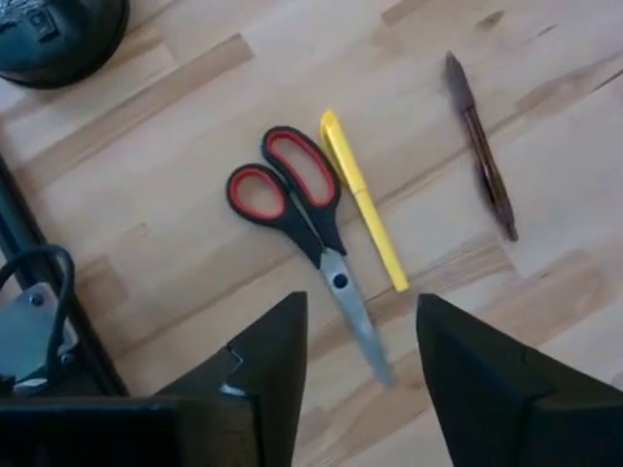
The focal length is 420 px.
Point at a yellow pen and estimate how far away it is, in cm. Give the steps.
Pixel: (362, 201)
Edge pixels: (323, 115), (403, 290)
Size in pixels = sqrt((403 - 323)**2 + (290 - 115)**2) = 192 px
Physical size ~ 13.6 cm
Depth = focal length * physical size / size in pixels = 420 * 13.6 / 192 = 29.8 cm
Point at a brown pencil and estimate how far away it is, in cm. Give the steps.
Pixel: (480, 147)
Edge pixels: (446, 54), (512, 240)
Size in pixels = sqrt((512 - 446)**2 + (240 - 54)**2) = 197 px
Physical size ~ 14.2 cm
Depth = focal length * physical size / size in pixels = 420 * 14.2 / 197 = 30.3 cm
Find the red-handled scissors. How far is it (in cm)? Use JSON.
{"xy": [301, 213], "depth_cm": 29.5}
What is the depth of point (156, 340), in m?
0.30
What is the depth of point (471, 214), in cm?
29.6
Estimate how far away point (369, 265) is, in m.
0.30
